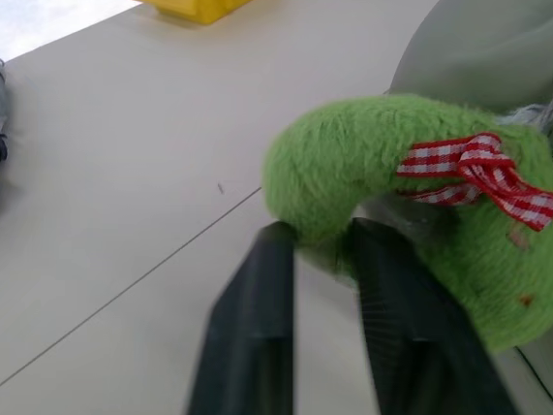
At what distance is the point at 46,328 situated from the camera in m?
0.213

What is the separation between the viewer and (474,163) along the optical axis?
6.8 cm

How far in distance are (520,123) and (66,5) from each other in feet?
2.529

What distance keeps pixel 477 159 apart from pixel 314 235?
3.9 centimetres

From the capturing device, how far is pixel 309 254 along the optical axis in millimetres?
99

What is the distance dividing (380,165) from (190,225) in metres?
0.187

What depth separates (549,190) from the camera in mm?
67

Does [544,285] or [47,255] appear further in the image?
[47,255]

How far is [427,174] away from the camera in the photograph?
74 mm

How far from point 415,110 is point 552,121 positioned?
0.028m

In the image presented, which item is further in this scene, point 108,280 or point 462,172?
point 108,280

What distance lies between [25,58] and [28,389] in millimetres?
420

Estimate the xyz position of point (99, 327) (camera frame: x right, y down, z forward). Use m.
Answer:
(-0.096, 0.065, 0.209)

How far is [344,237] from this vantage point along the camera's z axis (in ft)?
0.312

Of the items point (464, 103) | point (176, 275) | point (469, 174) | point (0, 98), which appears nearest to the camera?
point (469, 174)

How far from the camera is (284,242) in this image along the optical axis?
3.21 inches

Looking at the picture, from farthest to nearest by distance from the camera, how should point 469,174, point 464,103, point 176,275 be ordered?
point 176,275, point 464,103, point 469,174

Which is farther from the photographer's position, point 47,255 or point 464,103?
point 47,255

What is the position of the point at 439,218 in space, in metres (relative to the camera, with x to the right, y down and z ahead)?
(0.037, 0.003, 0.085)

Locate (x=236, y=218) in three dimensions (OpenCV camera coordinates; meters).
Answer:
(-0.025, 0.007, 0.244)

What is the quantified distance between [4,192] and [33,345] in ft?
0.483

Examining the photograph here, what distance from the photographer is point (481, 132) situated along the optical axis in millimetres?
71

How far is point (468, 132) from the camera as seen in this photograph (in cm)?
7.3
